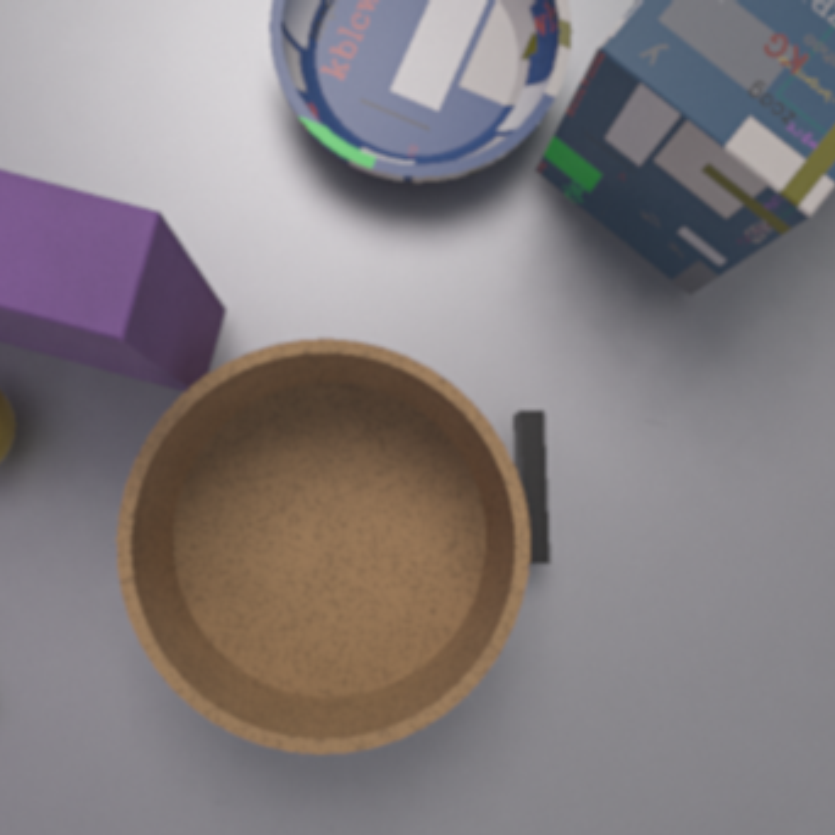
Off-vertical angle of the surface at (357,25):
90°
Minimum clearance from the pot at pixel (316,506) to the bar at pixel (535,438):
0.8cm
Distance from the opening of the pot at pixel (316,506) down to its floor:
6.0cm
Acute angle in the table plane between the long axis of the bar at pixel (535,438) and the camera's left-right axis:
88°
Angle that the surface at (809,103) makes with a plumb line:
90°
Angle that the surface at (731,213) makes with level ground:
90°
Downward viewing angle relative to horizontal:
83°
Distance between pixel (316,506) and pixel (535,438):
9.3cm
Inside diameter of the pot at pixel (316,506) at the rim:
13.2cm
